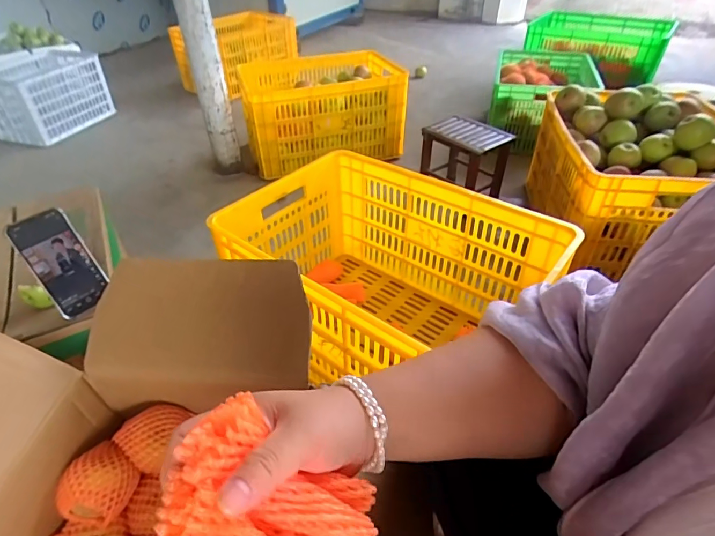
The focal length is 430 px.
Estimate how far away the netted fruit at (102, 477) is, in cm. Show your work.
Edge pixels: (64, 519), (126, 457)
Physical size parallel to the image plane ≈ 10.3 cm
Size in the image = √((126 − 64)² + (519 − 457)²) = 88 px
Distance from the camera = focal length × physical size ÷ size in the image = 430 × 10.3 ÷ 88 = 50.3 cm
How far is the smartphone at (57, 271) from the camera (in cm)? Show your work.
Edge pixels: (29, 216), (93, 308)
Physical size parallel to the image plane ≈ 15.7 cm
Size in the image = √((93 − 29)² + (308 − 216)²) = 112 px
Distance from the camera = focal length × physical size ÷ size in the image = 430 × 15.7 ÷ 112 = 60.3 cm
